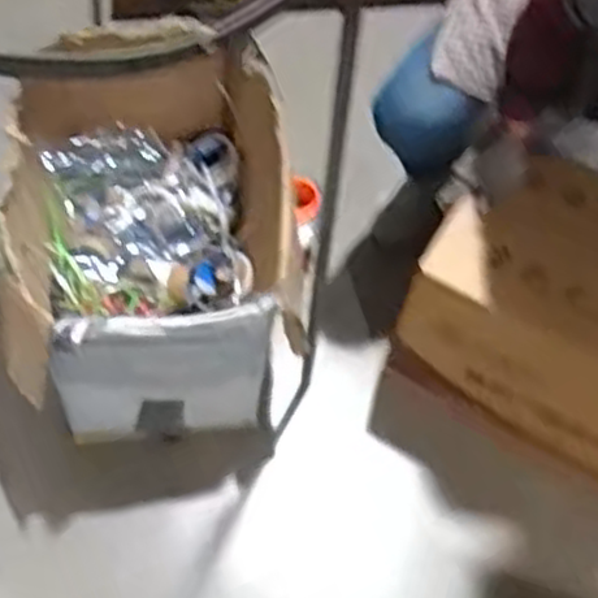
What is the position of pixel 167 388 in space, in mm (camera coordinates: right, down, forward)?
(-183, 123, 1283)

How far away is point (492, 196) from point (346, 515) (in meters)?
0.543

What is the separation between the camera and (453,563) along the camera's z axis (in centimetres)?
147.9

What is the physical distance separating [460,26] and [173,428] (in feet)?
2.292

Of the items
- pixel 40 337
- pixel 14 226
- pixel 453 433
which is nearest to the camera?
pixel 40 337

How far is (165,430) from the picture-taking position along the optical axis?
54.47 inches

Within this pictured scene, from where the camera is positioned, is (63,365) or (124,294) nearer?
(63,365)

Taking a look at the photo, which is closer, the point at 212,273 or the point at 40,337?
the point at 40,337

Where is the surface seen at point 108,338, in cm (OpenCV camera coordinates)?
(-23.9, 5.0, 115.6)

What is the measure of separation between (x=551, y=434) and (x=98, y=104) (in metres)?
0.837

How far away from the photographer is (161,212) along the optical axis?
155.7cm

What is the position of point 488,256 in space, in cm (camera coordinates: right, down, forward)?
(26.4, -6.1, 136.5)

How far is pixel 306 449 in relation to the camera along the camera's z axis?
4.944ft

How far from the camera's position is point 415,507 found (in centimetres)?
149.7

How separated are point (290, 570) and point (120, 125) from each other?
762 millimetres

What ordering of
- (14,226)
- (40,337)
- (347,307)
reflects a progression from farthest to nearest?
1. (347,307)
2. (14,226)
3. (40,337)

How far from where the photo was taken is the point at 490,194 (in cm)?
141.9

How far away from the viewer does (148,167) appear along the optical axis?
157.0cm

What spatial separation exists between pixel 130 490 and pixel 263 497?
0.218 meters

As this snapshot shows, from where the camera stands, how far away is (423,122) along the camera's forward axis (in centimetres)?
129.9

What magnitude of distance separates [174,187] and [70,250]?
21.4 cm

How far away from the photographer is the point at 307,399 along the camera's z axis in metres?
1.491

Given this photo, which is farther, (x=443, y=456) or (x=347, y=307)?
(x=347, y=307)
